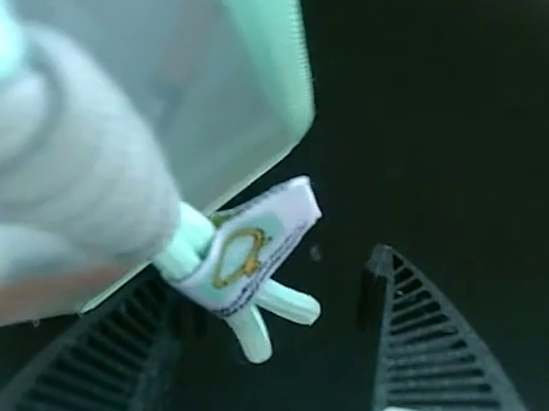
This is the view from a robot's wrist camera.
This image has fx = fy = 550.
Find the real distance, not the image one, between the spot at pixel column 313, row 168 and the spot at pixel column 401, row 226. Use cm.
5.1 centimetres
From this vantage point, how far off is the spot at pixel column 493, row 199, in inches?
11.1 inches
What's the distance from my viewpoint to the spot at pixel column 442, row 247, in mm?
271 millimetres
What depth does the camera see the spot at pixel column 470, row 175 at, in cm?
28.4 centimetres
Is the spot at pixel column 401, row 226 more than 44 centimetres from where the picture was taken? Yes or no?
no
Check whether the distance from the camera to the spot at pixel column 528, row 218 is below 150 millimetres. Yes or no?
no
